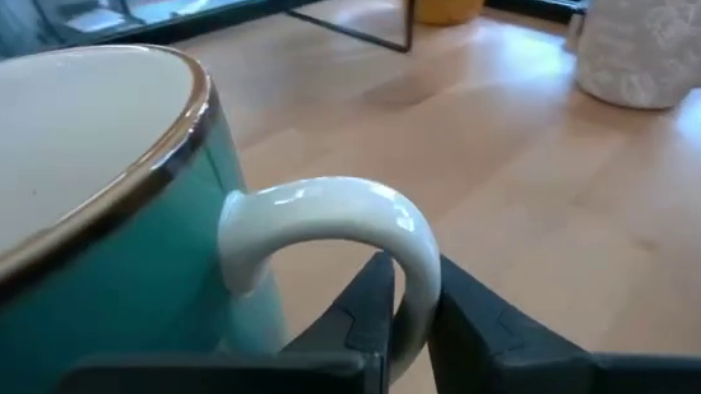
- Can you tell how far the pale patterned mug @ x=657, y=32 is from the camera? In centimeters, please. Digits only.
= 28.2
- What depth would a depth sensor at the camera report for point x=627, y=218? In centimeters, please. Digits only.
= 23.1
- Let me know the depth of the white handle @ x=414, y=283. In centimeters, please. Digits only.
= 8.3
- In terms of depth, which comes first from the camera: point x=456, y=370 or point x=527, y=84?
= point x=456, y=370
